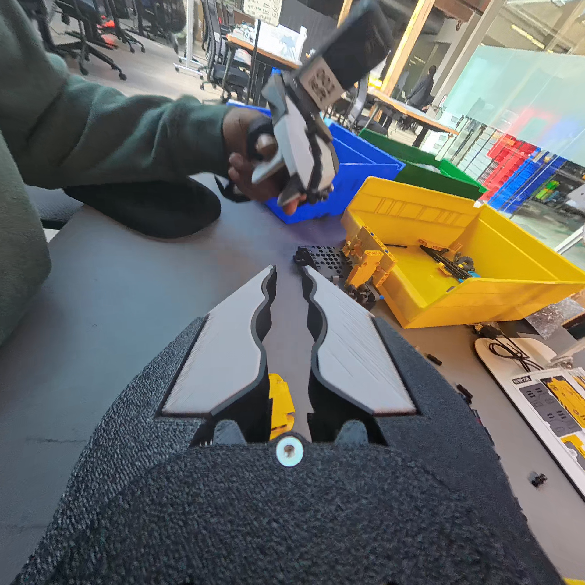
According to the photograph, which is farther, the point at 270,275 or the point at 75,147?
the point at 75,147

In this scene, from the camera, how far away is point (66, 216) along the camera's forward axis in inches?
12.94

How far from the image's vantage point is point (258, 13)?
160.2 centimetres

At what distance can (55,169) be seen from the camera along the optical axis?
0.825 ft

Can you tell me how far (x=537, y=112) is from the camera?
3478 millimetres

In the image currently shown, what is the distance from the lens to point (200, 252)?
0.291 m

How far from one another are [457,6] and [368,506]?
322.01 inches

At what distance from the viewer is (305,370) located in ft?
0.744

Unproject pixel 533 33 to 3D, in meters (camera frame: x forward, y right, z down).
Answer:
(3.787, 3.712, -4.003)

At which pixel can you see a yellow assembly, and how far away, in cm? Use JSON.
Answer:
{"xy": [367, 262], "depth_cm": 25.1}

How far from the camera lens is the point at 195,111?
0.819ft

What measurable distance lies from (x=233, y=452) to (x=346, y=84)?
0.306 m

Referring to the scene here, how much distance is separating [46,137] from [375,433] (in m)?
0.355

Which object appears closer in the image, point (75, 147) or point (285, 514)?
point (285, 514)

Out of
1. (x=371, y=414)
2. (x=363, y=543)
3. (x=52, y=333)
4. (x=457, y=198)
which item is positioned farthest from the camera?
(x=457, y=198)

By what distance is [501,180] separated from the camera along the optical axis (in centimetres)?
393.1

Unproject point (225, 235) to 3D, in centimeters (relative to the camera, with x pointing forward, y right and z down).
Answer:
(32.8, -8.9, -7.6)

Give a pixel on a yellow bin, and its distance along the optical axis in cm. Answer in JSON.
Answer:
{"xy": [474, 253], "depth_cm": 47.3}

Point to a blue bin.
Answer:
(357,177)

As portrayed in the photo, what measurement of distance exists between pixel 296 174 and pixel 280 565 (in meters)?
0.179

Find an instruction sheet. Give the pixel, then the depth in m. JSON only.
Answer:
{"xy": [554, 408], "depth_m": 0.275}
